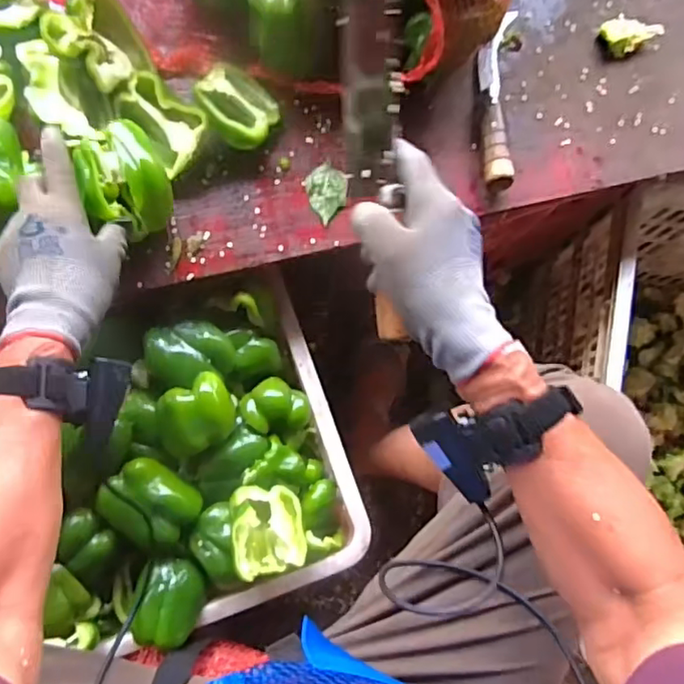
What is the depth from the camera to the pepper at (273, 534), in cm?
56.0
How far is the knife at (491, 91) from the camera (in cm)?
55.2
